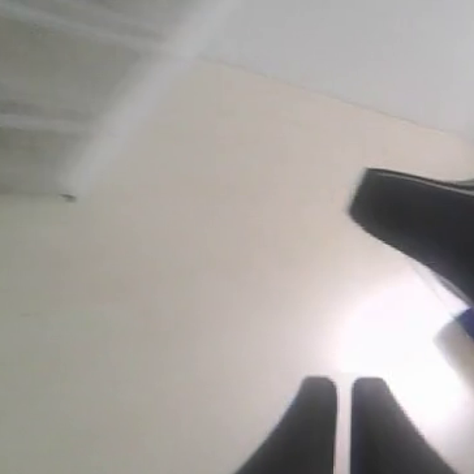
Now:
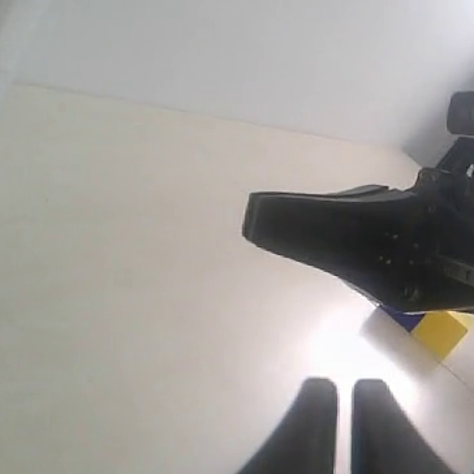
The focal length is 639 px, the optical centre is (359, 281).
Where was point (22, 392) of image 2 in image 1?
[130, 365]
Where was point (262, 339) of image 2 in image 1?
[344, 336]
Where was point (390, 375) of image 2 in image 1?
[456, 391]
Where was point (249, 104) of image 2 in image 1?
[352, 82]
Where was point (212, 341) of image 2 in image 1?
[300, 333]
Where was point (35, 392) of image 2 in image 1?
[141, 366]
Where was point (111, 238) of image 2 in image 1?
[217, 211]
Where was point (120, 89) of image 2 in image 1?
[236, 52]
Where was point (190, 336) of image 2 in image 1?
[280, 325]
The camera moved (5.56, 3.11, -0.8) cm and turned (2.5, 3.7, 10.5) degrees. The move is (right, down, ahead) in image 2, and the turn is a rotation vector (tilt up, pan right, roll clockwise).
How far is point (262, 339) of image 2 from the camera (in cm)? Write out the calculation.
Match in image 1: (344, 336)
Lens distortion: small
Corrected for the turn = (344, 336) rotated by (-2.5, -3.7, -10.5) degrees = (316, 370)
Parallax in x = 316 - 262 = 54 px
Pixels from centre = 316 - 359 = -43 px
Depth = (focal length * move right - pixels from centre * move ahead) / parallax = (639 * 5.56 - (-43) * (-0.8)) / 54 = (3552.84 - 34.4) / 54 = 3518.44 / 54 = 65.2 cm
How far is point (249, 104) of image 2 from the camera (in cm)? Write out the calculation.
Match in image 1: (352, 82)
Lens distortion: small
Corrected for the turn = (352, 82) rotated by (-2.5, -3.7, -10.5) degrees = (278, 120)
Parallax in x = 278 - 249 = 29 px
Pixels from centre = 278 - 359 = -81 px
Depth = (focal length * move right - pixels from centre * move ahead) / parallax = (639 * 5.56 - (-81) * (-0.8)) / 29 = (3552.84 - 64.8) / 29 = 3488.04 / 29 = 120.3 cm
